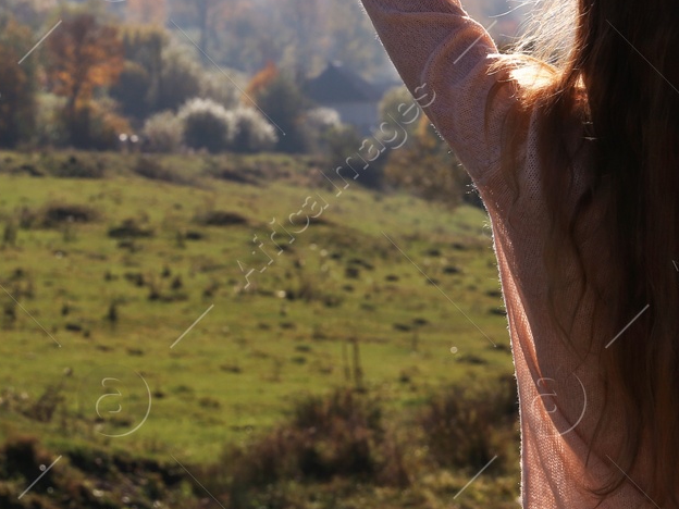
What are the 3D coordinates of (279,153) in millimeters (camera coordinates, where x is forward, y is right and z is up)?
(61804, -2951, 4933)

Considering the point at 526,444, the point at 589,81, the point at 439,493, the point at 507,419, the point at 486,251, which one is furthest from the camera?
the point at 486,251

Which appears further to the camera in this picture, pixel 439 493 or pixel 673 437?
pixel 439 493

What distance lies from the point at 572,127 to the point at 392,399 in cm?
1979

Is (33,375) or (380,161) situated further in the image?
(380,161)

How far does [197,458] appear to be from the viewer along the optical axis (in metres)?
17.0

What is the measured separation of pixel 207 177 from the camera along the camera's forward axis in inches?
1985

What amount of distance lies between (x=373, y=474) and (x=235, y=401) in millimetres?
4893

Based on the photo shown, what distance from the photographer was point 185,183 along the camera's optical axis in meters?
48.0

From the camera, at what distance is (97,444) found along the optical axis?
16.7 m

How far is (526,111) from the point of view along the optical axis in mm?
1877

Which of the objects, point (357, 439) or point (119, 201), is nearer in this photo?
point (357, 439)

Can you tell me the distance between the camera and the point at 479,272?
3633 cm

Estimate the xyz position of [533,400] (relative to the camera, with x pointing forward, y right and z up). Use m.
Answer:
(2.07, 0.31, -0.24)

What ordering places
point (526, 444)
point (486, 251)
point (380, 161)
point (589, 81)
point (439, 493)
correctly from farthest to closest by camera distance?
point (380, 161) → point (486, 251) → point (439, 493) → point (526, 444) → point (589, 81)

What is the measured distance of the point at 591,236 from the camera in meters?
1.81

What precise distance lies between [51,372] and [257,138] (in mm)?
41812

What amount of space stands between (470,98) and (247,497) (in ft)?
46.3

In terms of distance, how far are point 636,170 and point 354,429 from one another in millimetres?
16251

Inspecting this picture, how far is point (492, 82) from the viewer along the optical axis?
1.92 metres

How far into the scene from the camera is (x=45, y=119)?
175 feet

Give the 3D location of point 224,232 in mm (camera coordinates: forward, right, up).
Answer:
(37502, -3393, 671)

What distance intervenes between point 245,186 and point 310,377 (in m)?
27.4
